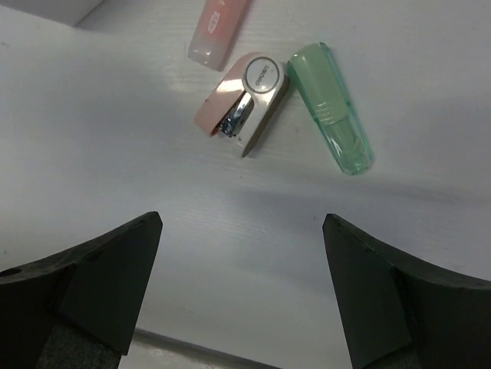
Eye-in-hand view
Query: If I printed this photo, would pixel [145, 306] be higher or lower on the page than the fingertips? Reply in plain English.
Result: In the photo, pixel [145, 306] appears lower than the fingertips.
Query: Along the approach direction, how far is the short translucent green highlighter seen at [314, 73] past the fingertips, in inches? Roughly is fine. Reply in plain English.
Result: 3 inches or so.
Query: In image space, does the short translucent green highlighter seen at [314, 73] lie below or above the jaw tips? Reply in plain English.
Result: The short translucent green highlighter seen at [314, 73] appears above the jaw tips in the shot.
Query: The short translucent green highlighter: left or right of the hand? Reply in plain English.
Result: Should be right.
